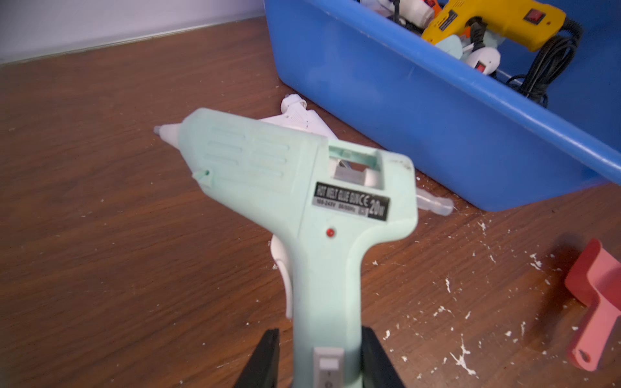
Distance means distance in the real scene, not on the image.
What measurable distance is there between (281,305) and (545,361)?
26.9cm

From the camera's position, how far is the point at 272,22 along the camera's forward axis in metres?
0.226

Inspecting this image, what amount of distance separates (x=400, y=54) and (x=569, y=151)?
0.130m

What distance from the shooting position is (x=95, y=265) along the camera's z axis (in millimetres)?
204

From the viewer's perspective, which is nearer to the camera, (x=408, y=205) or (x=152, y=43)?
(x=408, y=205)

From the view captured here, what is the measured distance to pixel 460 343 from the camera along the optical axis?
0.214 m

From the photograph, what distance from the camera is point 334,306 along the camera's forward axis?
74 mm

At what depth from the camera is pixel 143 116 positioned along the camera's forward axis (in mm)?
269

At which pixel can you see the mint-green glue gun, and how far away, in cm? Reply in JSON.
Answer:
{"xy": [302, 201], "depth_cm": 8.6}

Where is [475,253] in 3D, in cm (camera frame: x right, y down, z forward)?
(18.8, 4.7, 24.8)

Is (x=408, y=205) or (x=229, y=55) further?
(x=229, y=55)

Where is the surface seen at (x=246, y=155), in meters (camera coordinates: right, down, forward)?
(-0.027, -0.021, 0.092)

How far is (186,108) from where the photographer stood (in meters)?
0.280

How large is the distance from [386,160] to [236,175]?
0.064m

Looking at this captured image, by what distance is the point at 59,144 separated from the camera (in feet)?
0.803

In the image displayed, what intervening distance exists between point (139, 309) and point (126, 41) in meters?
0.351

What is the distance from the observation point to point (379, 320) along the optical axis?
0.212 meters

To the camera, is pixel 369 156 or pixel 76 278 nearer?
pixel 369 156
